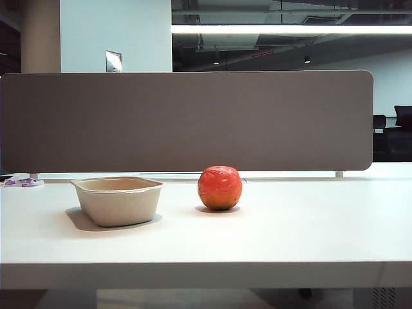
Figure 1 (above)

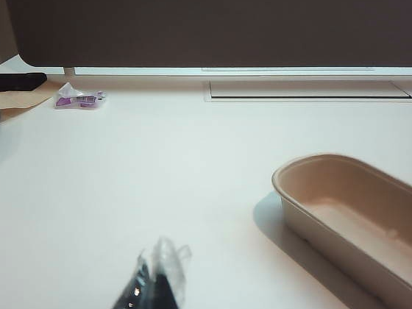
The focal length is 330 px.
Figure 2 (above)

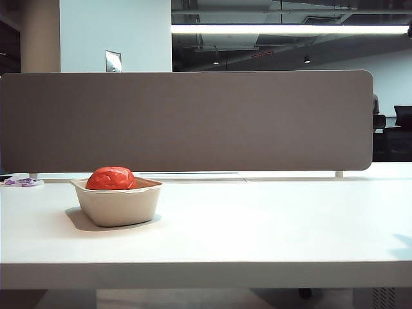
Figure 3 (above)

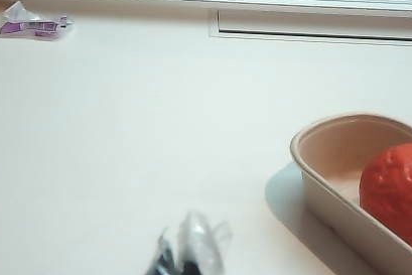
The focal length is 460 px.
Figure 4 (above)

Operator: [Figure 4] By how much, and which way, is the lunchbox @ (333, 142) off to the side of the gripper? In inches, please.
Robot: 3.8 inches right
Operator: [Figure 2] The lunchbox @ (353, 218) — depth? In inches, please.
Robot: 13.2 inches
